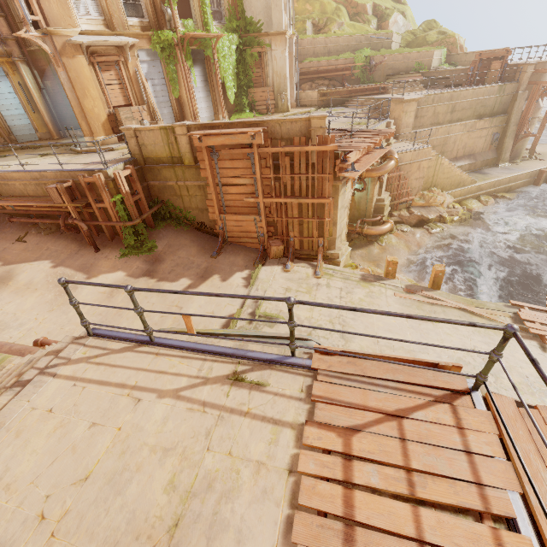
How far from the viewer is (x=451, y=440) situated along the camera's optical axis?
101 inches

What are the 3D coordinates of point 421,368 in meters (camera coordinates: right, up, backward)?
(1.72, -1.11, -3.18)

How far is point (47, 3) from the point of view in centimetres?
1121

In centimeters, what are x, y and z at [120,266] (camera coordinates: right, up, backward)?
(-607, 29, -1088)

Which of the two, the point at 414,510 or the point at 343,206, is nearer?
the point at 414,510

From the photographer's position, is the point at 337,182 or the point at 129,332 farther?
the point at 337,182

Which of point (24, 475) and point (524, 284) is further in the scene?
point (524, 284)

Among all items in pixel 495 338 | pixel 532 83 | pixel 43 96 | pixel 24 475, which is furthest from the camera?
pixel 532 83

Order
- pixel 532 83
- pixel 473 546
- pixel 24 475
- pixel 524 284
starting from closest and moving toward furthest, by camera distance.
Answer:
pixel 473 546
pixel 24 475
pixel 524 284
pixel 532 83

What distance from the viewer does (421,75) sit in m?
22.9

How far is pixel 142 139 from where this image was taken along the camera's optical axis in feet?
36.6

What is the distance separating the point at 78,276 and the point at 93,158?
18.5 feet

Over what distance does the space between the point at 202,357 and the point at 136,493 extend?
4.85ft

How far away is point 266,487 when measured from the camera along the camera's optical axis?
2414 mm

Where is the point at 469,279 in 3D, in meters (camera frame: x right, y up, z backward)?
(10.65, -0.35, -14.85)

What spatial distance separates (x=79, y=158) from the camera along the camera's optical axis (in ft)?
41.2

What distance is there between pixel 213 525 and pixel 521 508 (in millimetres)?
2449

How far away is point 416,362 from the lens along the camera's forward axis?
3248mm

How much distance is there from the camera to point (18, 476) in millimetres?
2641

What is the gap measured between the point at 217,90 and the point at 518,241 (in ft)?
70.3

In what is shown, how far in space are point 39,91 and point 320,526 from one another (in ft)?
77.6

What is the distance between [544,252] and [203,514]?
847 inches

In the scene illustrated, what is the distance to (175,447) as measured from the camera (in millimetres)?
2742
